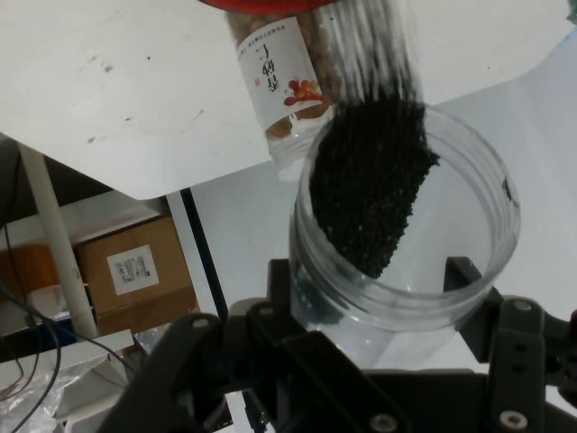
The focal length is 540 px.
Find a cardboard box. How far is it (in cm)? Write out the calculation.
Position in the image: (135, 271)
Endpoints: (122, 231), (151, 326)
Size in pixels = √((151 − 122)² + (326 − 231)²) = 99 px
Physical size ≈ 24.1 cm
Depth = focal length × physical size ÷ size in pixels = 540 × 24.1 ÷ 99 = 131.5 cm
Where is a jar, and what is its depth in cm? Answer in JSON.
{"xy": [293, 81], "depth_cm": 33.6}
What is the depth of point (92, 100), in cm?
43.5
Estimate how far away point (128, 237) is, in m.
1.34
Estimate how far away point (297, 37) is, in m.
0.34
